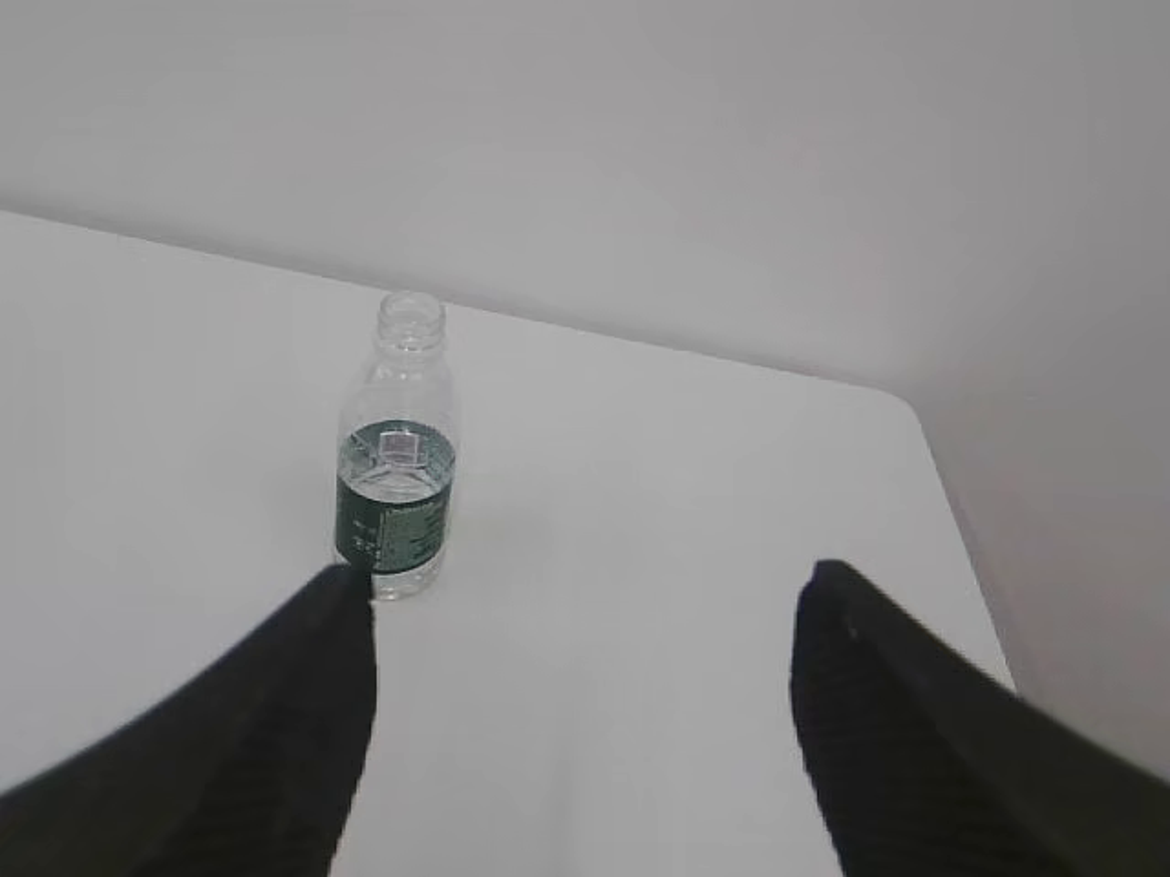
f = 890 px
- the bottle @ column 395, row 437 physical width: 5.5 centimeters
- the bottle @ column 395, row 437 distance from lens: 41.5 centimeters
